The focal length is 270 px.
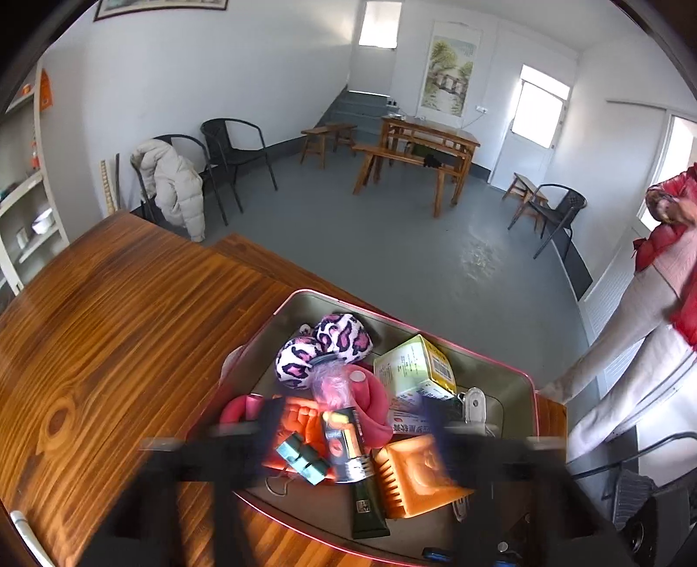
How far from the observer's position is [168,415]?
0.634ft

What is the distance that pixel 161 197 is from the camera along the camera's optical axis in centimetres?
122.0

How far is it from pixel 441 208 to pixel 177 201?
225.9 cm

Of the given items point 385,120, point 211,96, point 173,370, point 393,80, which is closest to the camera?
point 173,370

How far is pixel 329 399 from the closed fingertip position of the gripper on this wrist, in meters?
0.044

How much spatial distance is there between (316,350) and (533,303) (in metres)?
1.972

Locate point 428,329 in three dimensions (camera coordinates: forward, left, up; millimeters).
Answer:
(1356, -393, -120)

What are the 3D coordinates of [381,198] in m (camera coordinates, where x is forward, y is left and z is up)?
(2.337, -0.261, 0.993)

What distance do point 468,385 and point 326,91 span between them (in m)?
4.109

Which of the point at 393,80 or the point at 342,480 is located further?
the point at 393,80

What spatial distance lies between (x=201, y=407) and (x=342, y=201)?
2.218m

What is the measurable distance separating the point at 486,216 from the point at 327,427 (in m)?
2.989

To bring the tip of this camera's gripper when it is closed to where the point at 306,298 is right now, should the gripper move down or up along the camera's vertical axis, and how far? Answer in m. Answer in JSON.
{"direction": "up", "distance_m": 0.042}

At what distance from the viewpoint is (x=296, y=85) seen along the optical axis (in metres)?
2.314

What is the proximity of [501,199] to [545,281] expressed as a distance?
180.3 centimetres

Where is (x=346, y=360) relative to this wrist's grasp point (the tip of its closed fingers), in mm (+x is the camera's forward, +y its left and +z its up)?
(93, 5, -10)

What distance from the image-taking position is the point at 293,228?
1805mm

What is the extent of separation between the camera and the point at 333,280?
149.1cm

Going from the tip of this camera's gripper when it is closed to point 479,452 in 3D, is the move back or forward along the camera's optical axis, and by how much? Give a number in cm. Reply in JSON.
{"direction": "back", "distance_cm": 6.2}

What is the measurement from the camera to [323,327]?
0.232m

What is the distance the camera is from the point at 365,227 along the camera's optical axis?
1930mm

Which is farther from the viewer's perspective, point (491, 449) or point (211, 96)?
point (211, 96)

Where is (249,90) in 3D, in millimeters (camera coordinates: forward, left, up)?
(1805, 992, 2062)

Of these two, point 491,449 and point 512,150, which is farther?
point 512,150

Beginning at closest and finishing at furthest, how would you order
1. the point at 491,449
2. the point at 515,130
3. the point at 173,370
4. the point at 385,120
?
1. the point at 491,449
2. the point at 173,370
3. the point at 385,120
4. the point at 515,130

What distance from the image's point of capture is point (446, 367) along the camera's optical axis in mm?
214

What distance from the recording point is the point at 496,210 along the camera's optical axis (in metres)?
2.742
